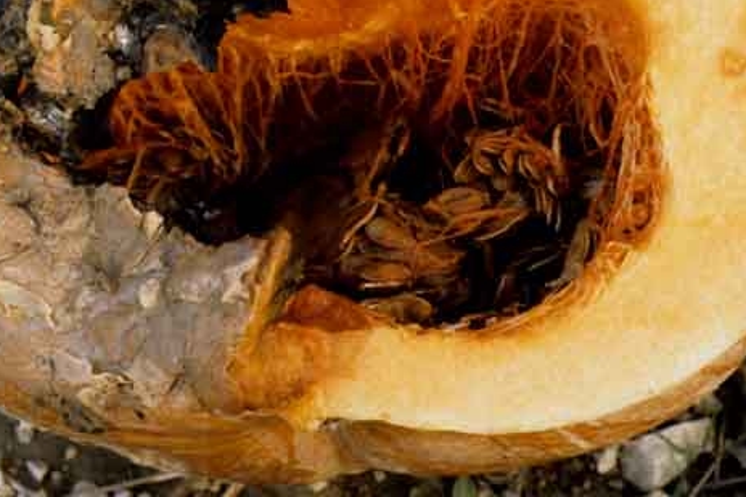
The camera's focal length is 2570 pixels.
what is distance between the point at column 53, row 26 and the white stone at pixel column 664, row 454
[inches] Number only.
12.5
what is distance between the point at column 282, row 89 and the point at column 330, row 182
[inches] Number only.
1.6
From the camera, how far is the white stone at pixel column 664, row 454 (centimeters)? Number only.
103.2
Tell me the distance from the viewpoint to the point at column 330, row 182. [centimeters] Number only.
98.7
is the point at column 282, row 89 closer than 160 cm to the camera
Yes
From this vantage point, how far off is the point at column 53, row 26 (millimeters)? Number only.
895
